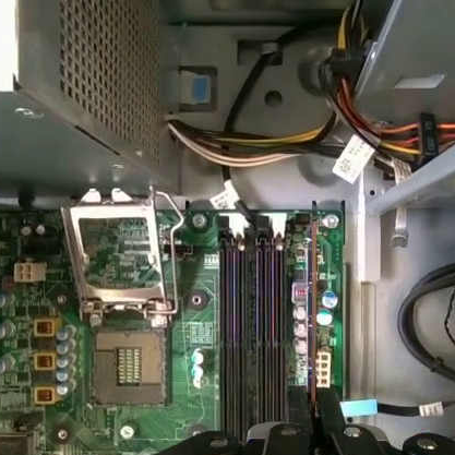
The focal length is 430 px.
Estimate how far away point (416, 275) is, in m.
0.251
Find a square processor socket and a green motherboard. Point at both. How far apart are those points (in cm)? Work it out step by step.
Square processor socket: at (127, 357), depth ≈ 23.6 cm
Green motherboard: at (49, 400), depth ≈ 23.0 cm
Difference in the image plane ≈ 4.6 cm
Depth difference = 23.6 − 23.0 = 0.6 cm
Straight-line distance = √(difference in the image plane² + depth difference²) = √(4.6² + 0.6²) = 4.6 cm
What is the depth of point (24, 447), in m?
0.236
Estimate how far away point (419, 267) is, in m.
0.251
